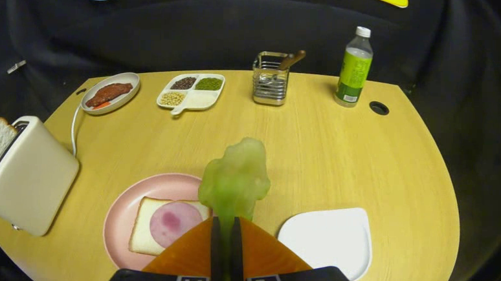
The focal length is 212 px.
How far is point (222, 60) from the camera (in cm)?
66.9
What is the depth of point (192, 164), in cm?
37.9
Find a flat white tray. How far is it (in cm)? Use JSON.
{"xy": [326, 241], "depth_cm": 23.9}
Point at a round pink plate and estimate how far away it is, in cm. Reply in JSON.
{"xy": [120, 212], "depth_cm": 28.9}
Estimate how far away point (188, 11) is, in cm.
53.5
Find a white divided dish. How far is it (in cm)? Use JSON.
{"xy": [192, 91], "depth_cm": 54.8}
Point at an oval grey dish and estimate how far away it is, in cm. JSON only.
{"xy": [109, 93], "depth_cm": 59.4}
